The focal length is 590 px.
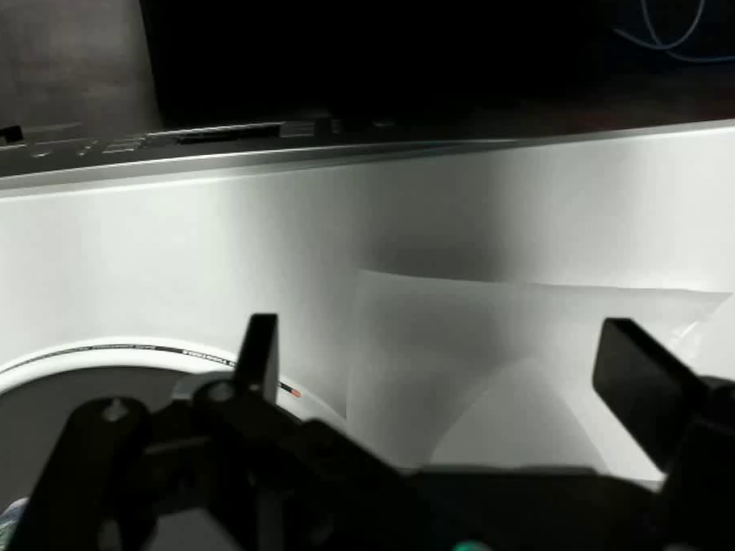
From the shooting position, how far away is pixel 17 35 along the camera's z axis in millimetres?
1195

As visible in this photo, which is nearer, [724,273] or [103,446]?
[103,446]

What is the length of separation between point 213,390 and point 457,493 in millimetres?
48

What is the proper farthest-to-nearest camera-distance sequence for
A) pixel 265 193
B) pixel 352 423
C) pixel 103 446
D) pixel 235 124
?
pixel 235 124 → pixel 352 423 → pixel 265 193 → pixel 103 446

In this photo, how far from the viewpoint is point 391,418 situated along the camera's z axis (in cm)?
49.1

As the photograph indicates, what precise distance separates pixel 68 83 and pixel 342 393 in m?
1.10

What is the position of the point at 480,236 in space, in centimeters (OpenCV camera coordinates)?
(8.3, -2.9, 44.6)

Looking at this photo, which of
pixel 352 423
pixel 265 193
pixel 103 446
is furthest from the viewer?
pixel 352 423

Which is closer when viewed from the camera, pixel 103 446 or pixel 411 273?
pixel 103 446

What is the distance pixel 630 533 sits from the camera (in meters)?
0.09

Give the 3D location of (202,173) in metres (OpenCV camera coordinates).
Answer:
(-0.123, -0.077, 0.434)

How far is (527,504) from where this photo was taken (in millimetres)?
91

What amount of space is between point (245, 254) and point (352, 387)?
139 mm

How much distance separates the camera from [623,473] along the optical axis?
0.52 metres

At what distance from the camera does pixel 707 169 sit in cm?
43.4

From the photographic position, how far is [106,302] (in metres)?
0.45

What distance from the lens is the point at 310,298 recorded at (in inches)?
18.06

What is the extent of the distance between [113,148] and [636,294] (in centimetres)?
44.2

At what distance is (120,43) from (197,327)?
999mm

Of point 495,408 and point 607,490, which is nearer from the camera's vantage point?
point 607,490

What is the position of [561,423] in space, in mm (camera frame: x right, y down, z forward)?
(155, 119, 489)

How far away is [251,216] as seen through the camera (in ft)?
1.43

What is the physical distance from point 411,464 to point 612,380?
37.9cm
